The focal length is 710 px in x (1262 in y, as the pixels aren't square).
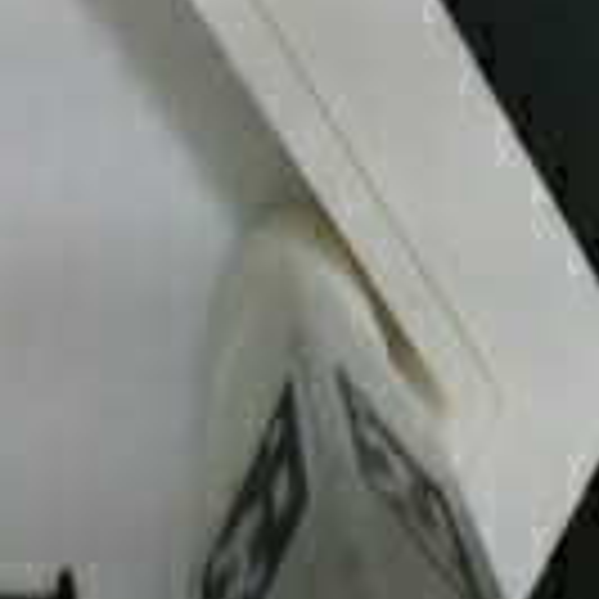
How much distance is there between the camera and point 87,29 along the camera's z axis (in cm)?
13.9

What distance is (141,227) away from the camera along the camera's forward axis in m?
0.146

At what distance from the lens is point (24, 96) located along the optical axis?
0.140 metres

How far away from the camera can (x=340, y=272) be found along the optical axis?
12.9 cm

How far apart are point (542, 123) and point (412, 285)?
48mm

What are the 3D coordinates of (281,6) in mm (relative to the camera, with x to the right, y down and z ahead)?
(-3, -27, 115)

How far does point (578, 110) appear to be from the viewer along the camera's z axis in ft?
0.504

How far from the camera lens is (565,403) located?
0.433 ft

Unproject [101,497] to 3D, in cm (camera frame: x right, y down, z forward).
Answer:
(-4.2, 2.4, 15.4)

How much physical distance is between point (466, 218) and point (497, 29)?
0.121 feet

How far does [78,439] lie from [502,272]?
0.290 feet

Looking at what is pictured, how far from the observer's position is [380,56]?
118mm

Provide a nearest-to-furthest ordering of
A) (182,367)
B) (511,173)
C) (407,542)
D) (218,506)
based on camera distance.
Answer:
(407,542), (218,506), (511,173), (182,367)

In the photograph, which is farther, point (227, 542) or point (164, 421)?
point (164, 421)

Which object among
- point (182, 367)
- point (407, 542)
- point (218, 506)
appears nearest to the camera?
point (407, 542)

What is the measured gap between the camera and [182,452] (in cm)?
15.5

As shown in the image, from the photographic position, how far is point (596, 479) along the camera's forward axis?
169mm

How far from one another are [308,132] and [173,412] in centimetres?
5.3

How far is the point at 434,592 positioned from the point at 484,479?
2.50 inches

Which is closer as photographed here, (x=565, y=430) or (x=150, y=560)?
(x=565, y=430)

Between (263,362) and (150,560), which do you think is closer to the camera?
(263,362)

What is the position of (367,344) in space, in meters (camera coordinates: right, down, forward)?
(0.011, 0.004, 0.119)

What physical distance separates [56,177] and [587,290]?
103 millimetres
